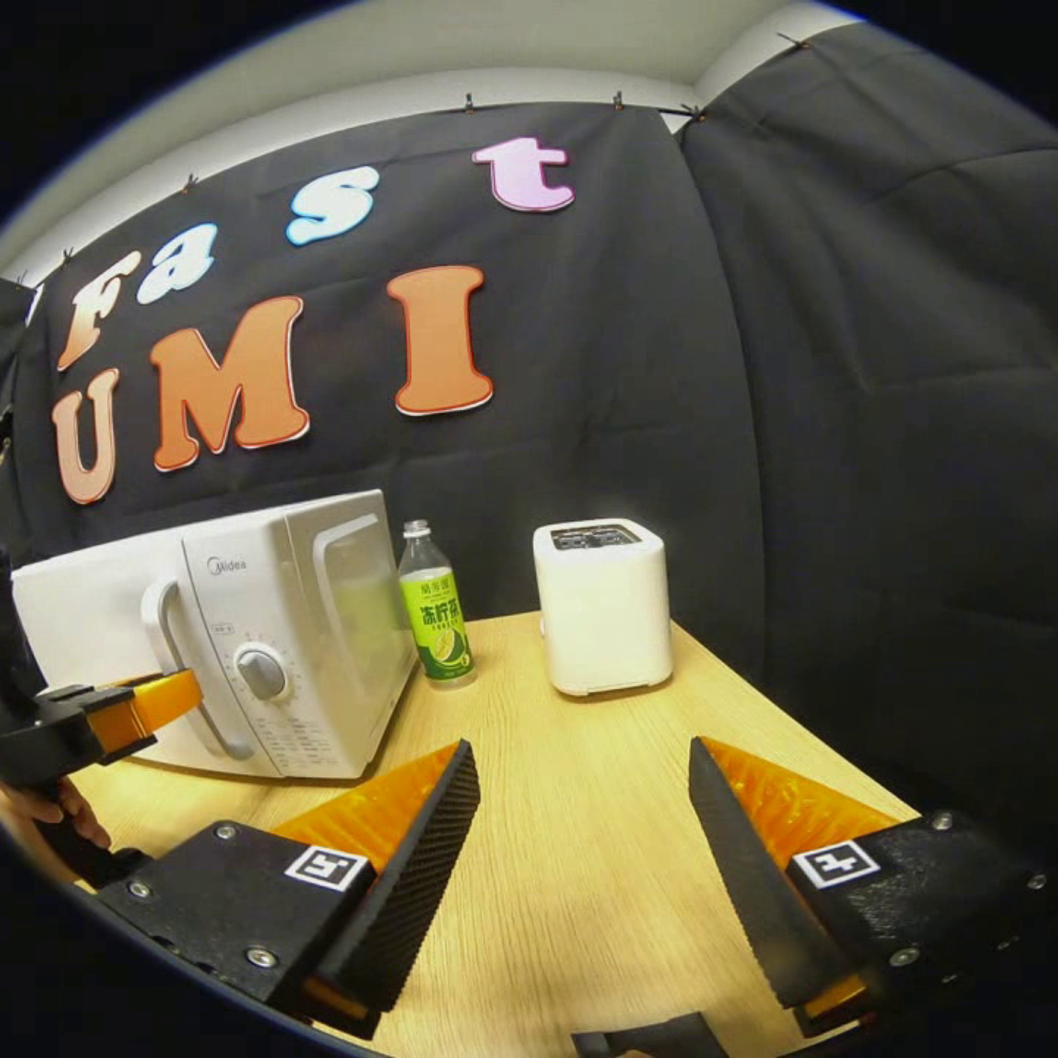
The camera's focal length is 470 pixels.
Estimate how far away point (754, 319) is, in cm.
72.9
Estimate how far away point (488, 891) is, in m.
0.21
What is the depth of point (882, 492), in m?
0.58
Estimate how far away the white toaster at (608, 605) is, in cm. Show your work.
True span ≈ 12.0 cm
Edges: (541, 613), (667, 600)
Span in the image = √((667 - 541)² + (613 - 600)²) = 127 px
Distance = focal length × true span / span in the image = 470 × 12.0 / 127 = 44.4 cm
